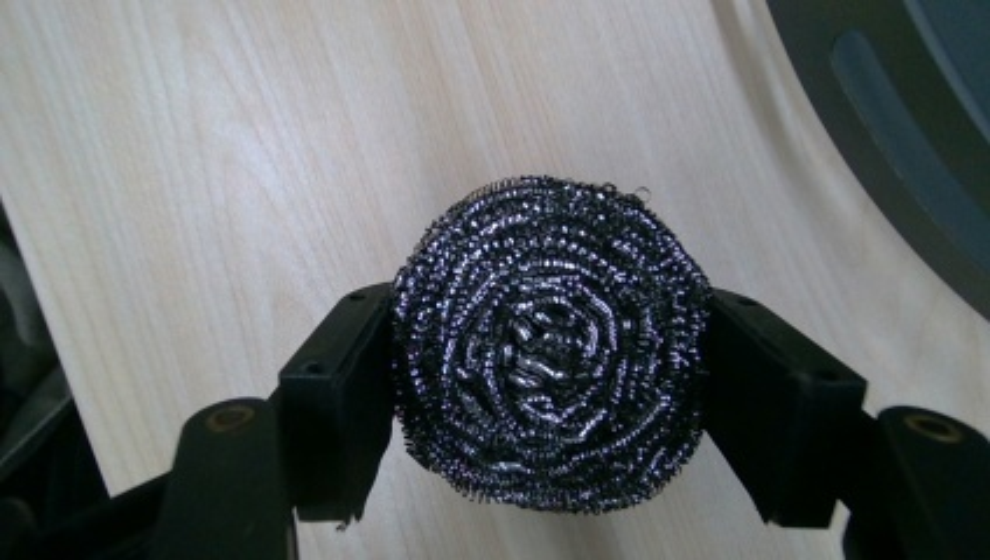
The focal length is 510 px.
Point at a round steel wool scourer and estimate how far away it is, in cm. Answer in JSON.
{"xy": [554, 292], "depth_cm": 7.0}
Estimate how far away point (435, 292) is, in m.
0.074
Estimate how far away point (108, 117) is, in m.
0.150
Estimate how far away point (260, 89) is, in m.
0.150
